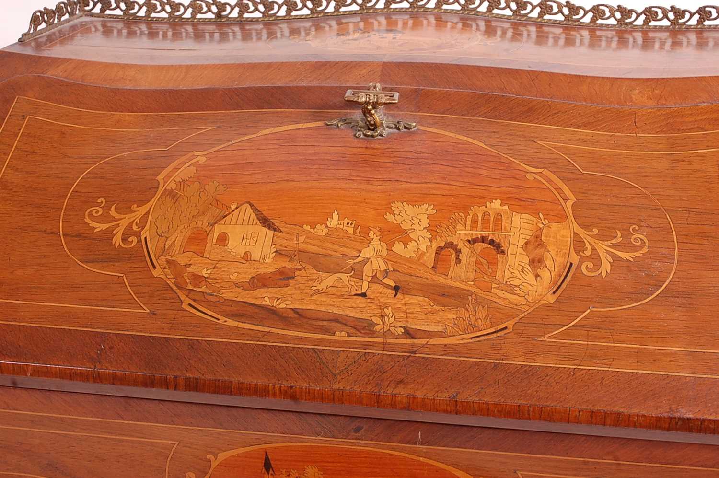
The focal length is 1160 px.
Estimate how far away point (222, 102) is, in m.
0.941
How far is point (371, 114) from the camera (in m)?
0.910
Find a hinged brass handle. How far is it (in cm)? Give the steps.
Position in the image: (372, 113)
Opposite edges: (327, 122), (416, 123)
Span in the image = √((416 - 327)² + (123 - 122)²) = 89 px
True span ≈ 7.0 cm
Depth = focal length · true span / span in the image = 1160 · 7.0 / 89 = 91.2 cm
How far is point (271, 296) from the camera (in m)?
0.805
